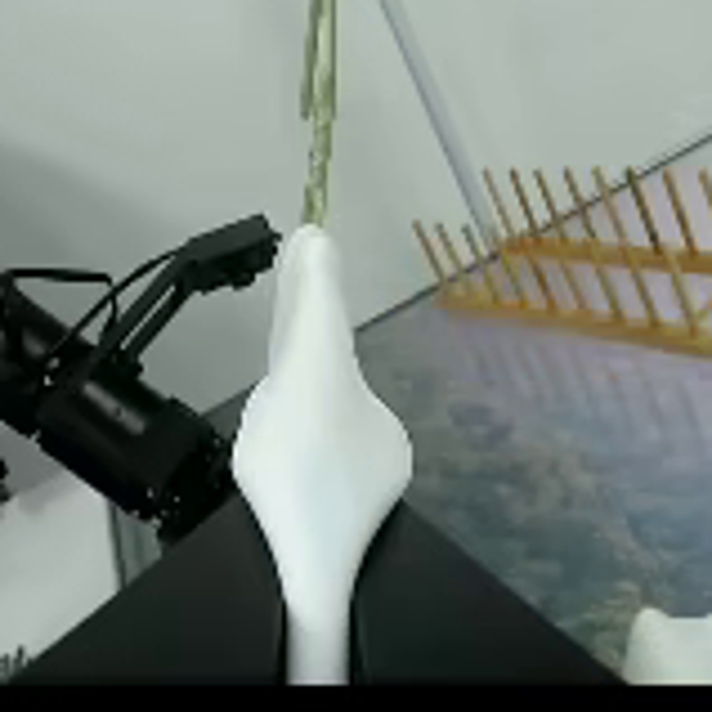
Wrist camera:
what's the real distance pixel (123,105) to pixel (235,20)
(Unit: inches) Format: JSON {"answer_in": 6.7}
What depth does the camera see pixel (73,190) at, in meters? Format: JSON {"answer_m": 1.271}
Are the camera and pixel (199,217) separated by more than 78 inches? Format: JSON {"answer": false}
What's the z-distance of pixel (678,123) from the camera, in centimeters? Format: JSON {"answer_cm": 139.2}
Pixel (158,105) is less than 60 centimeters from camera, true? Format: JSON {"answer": false}
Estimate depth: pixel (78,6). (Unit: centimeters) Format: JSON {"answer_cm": 119.0}
